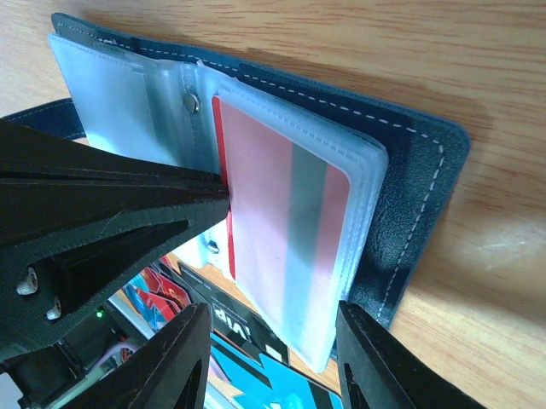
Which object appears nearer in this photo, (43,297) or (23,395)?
(43,297)

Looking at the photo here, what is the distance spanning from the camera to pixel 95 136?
14.0cm

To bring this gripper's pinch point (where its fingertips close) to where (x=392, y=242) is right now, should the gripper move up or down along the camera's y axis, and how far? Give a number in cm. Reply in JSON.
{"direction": "up", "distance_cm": 2.4}

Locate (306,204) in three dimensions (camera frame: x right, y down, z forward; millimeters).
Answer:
(9, 1, 84)

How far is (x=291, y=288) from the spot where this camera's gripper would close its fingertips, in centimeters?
1.6

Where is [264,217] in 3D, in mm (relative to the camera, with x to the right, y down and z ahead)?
(-2, 5, 104)

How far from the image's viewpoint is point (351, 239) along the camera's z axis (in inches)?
3.11

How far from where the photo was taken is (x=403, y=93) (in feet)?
0.222

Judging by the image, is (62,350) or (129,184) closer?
(129,184)

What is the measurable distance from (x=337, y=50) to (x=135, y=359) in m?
0.074

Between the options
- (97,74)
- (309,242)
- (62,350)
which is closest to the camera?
(309,242)

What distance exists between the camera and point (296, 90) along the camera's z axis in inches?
3.16

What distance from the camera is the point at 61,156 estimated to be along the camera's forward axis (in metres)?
0.090

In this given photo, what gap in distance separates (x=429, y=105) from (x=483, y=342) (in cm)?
6.4

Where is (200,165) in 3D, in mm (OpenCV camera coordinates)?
(-26, -14, 124)

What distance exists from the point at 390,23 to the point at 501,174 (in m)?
0.036

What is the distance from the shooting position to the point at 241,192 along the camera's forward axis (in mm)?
109

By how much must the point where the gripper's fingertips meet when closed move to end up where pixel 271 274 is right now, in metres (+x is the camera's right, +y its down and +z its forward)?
(0.000, -0.009, 0.021)

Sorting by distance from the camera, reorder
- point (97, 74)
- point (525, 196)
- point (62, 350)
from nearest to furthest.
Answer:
point (525, 196)
point (97, 74)
point (62, 350)

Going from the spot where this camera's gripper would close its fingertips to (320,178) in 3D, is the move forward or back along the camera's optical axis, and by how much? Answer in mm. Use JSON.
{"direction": "back", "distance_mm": 19}

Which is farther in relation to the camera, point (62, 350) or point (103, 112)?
point (62, 350)

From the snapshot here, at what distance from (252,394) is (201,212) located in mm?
191

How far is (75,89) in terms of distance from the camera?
0.421 feet

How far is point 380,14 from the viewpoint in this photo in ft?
0.206

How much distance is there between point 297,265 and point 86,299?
0.070m

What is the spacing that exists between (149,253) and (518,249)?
104mm

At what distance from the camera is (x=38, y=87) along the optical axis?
8.26 inches
